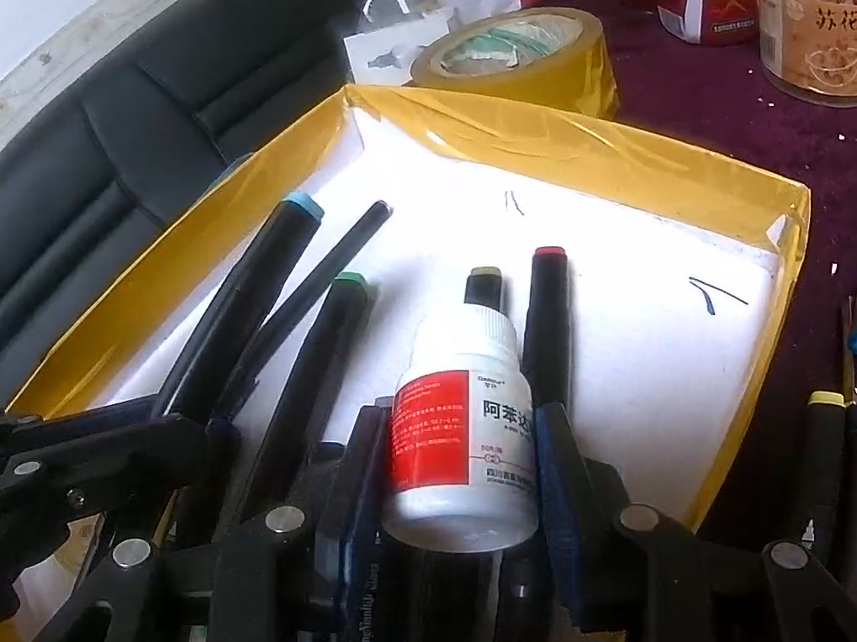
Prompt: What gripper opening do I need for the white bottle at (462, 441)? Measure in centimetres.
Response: approximately 3.1 cm

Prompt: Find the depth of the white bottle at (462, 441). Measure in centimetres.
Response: approximately 10.2 cm

